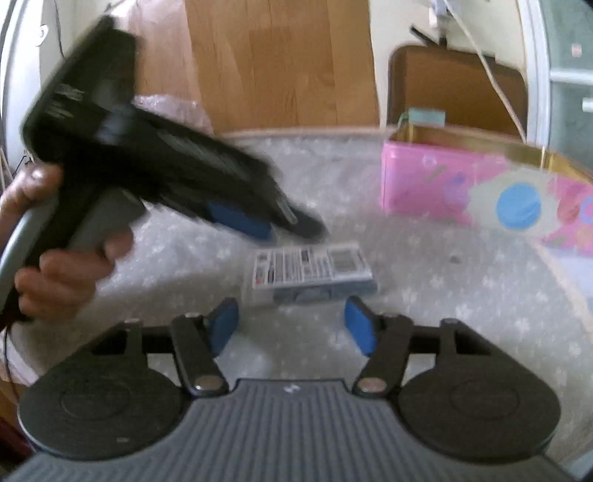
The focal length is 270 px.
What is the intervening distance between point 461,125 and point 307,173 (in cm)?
38.8

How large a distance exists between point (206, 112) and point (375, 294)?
2.044 feet

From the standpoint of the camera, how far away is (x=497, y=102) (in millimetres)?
448

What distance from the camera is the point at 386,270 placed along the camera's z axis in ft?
0.636

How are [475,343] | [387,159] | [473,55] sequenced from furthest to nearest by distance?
[473,55]
[387,159]
[475,343]

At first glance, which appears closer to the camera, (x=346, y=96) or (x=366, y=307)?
(x=366, y=307)

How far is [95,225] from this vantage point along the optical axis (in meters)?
0.123

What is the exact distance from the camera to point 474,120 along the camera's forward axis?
0.484 metres

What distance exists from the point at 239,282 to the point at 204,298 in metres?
0.028

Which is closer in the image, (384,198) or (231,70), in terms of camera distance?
(384,198)

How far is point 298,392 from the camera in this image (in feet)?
0.180

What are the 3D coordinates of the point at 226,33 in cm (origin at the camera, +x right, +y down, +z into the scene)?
(-15.8, -47.9, 49.0)

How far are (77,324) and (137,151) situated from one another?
15.3 cm

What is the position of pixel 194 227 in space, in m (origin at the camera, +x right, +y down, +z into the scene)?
(-0.106, -0.014, 0.274)

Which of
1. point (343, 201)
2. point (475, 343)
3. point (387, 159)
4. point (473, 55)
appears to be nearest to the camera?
point (475, 343)

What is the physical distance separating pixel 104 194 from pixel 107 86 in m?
0.059

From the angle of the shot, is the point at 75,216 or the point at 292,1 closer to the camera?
the point at 75,216

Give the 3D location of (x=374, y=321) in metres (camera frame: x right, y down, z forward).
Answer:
(0.028, 0.029, 0.095)

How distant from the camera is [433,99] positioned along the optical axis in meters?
0.488

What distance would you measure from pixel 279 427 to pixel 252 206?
96mm

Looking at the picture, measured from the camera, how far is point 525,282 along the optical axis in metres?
0.158

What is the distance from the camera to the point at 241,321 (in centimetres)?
16.1

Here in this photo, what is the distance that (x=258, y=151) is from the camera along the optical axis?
62.3 cm
